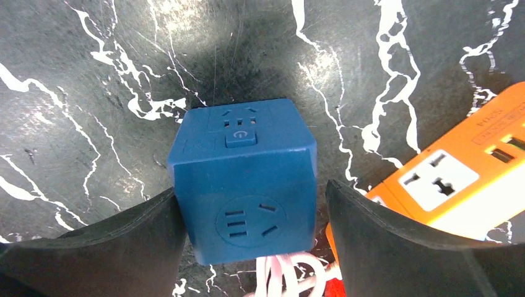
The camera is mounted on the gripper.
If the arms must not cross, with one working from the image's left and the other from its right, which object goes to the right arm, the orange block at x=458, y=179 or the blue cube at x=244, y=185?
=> the orange block
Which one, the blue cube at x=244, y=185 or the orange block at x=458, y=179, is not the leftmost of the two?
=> the orange block
